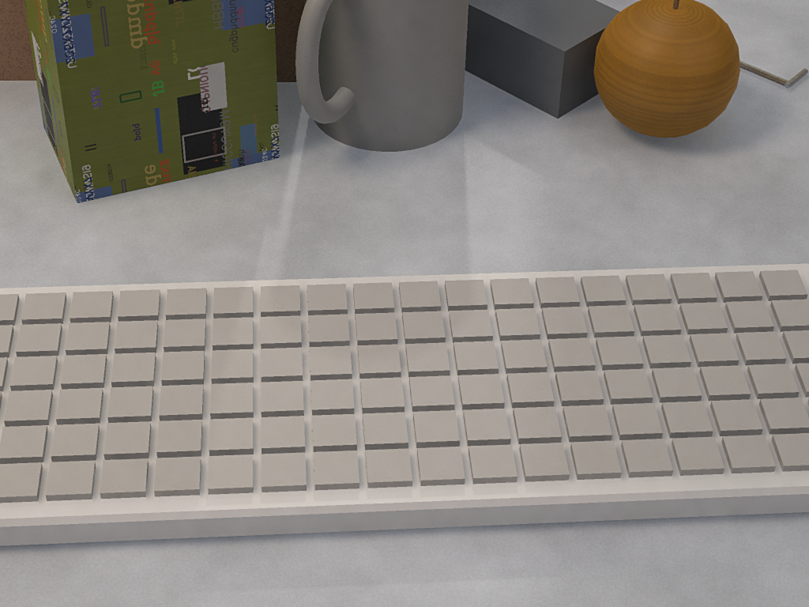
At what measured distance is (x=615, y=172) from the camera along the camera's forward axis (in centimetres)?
73.3

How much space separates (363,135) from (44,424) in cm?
23.2

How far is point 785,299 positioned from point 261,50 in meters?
0.253

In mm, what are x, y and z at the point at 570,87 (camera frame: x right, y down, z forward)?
(81, -106, 760)

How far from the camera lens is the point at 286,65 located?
0.780 m

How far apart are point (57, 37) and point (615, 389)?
0.896 ft

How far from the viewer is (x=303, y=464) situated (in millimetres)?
563

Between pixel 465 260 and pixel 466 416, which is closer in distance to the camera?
pixel 466 416

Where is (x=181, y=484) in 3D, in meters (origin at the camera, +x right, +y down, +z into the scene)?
(-0.080, 0.064, 0.554)

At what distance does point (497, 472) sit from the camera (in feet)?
1.844

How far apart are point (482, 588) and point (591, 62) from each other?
0.317 meters

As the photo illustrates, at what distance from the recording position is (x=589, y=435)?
0.577m

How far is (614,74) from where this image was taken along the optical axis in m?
0.726

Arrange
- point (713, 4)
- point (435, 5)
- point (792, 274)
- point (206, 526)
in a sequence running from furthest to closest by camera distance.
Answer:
1. point (713, 4)
2. point (435, 5)
3. point (792, 274)
4. point (206, 526)

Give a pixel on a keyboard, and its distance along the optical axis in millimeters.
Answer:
[401,402], 588 millimeters

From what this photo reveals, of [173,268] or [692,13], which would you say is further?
[692,13]

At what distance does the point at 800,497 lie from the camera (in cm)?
56.5

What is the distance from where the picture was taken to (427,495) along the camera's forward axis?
1.827 ft
